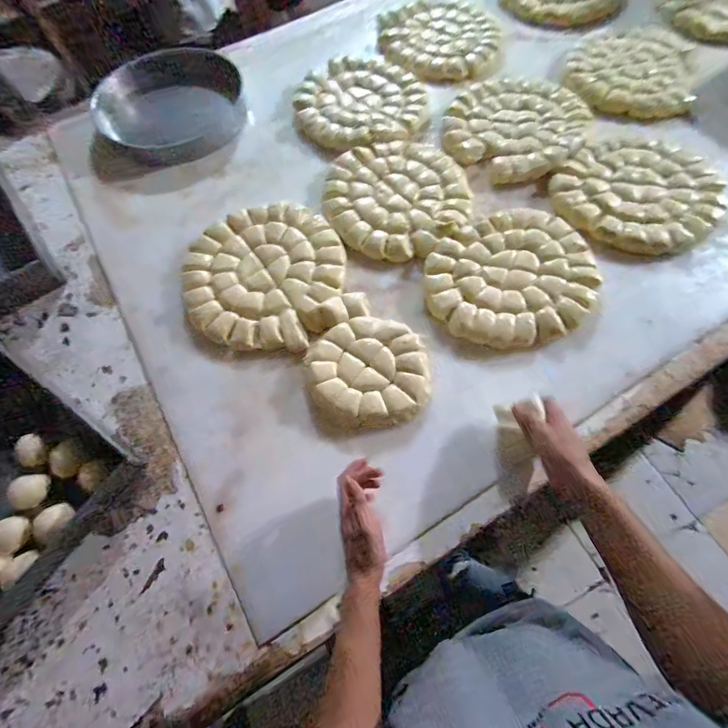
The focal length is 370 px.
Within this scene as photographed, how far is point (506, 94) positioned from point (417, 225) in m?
0.378

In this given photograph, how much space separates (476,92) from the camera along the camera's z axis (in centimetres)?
76.7

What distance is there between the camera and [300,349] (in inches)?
23.01

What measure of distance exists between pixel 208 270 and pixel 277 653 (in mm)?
567

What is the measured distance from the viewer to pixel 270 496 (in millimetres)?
528

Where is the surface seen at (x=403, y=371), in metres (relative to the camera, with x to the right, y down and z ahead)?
(0.059, 0.011, 0.549)

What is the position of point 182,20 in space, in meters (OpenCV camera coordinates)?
(-0.825, -1.564, 1.699)

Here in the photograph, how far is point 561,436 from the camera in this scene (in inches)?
17.99

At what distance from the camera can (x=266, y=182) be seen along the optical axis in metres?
0.753

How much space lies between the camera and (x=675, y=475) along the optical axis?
128.4 cm

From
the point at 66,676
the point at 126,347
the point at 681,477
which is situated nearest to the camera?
the point at 66,676

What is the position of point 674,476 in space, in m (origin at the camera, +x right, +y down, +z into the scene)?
(1.070, 0.388, 1.285)

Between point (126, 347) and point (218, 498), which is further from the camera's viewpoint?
point (126, 347)

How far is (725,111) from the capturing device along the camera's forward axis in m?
0.921

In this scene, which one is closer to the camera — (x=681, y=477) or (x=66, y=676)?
(x=66, y=676)

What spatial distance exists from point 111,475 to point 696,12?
1477mm

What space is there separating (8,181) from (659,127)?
1269 mm

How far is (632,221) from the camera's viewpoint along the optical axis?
0.630 metres

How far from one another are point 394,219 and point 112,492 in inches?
23.98

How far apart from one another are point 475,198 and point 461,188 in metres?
0.031

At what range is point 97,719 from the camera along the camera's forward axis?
1.396 feet

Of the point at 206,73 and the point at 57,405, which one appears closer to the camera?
the point at 57,405

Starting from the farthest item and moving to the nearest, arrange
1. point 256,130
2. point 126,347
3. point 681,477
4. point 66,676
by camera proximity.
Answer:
1. point 681,477
2. point 256,130
3. point 126,347
4. point 66,676
